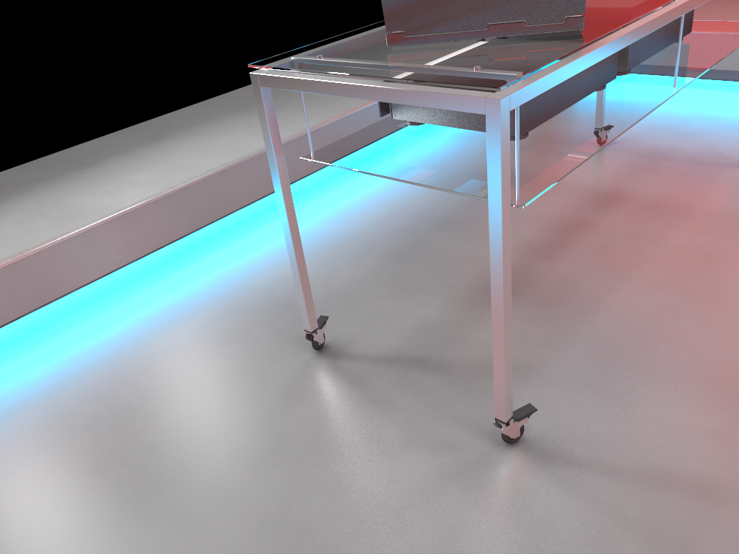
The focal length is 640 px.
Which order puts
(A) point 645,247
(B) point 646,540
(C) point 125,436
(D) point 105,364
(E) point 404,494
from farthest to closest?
(A) point 645,247 > (D) point 105,364 > (C) point 125,436 > (E) point 404,494 > (B) point 646,540

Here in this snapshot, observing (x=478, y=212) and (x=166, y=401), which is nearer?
(x=166, y=401)

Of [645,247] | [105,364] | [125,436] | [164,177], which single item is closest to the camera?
[125,436]

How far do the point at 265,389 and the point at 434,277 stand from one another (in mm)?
590

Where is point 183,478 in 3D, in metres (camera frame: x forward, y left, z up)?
(1.26, 0.37, -0.40)

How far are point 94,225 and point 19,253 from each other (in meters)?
0.20

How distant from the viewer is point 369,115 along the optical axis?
247 centimetres

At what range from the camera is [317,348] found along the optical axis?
5.07 ft

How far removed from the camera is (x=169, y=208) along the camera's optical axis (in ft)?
6.34

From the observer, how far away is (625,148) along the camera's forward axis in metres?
2.43

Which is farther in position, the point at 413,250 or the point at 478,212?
the point at 478,212

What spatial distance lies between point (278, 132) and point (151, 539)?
2.61ft

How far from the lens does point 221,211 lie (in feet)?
6.81

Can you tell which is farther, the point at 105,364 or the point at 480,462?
the point at 105,364

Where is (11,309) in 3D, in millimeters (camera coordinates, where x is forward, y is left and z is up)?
(1664, 932, -85)

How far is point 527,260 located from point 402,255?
1.21 ft

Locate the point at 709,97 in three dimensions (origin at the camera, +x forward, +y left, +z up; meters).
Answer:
(2.80, -1.49, 0.78)

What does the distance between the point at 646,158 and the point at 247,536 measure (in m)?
1.92

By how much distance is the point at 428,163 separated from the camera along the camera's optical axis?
123cm

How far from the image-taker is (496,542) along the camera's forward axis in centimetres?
105

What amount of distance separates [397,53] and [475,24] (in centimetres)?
14

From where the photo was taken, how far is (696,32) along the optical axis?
1862 mm

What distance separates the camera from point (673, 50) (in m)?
1.72
